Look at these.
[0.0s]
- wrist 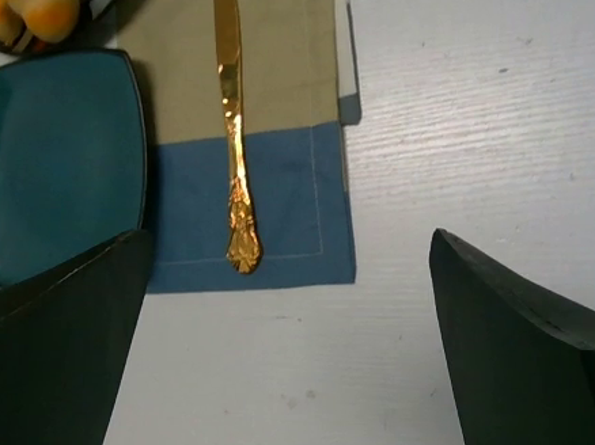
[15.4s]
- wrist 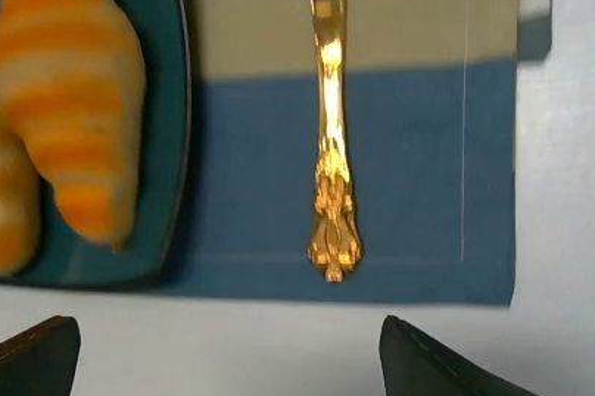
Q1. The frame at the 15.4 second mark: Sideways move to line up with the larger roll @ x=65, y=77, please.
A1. 7.7 cm to the left

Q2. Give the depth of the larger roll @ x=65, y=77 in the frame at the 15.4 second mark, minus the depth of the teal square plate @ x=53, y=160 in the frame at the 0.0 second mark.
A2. -16.0 cm

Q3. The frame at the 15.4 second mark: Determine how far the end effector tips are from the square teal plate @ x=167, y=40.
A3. 17.7 cm

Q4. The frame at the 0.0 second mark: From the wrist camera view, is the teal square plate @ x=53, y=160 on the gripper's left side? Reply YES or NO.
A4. YES

